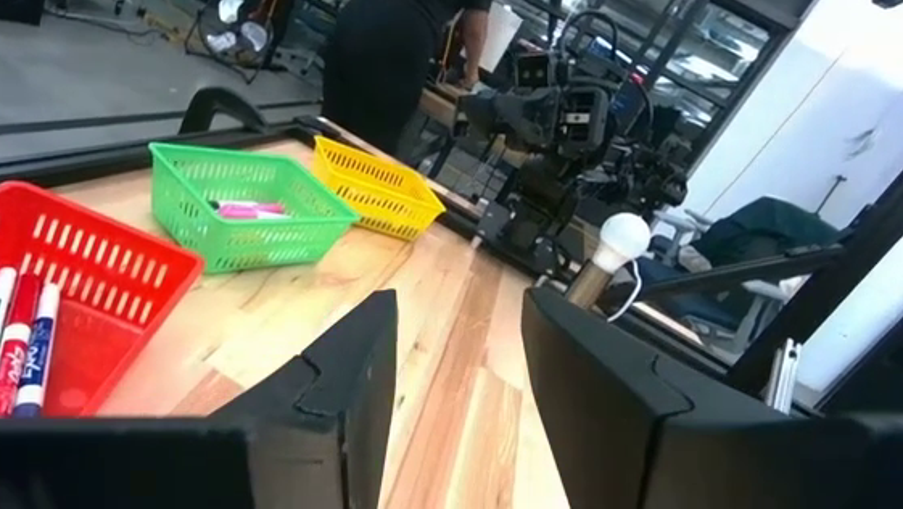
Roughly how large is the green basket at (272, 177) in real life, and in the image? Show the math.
Real size ≈ 16.2 cm
Edge pixels: (152, 204), (349, 225)
Size in pixels = √((349 - 152)² + (225 - 204)²) = 198 px
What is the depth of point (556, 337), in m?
0.087
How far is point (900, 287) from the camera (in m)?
3.019
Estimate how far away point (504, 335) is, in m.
0.544
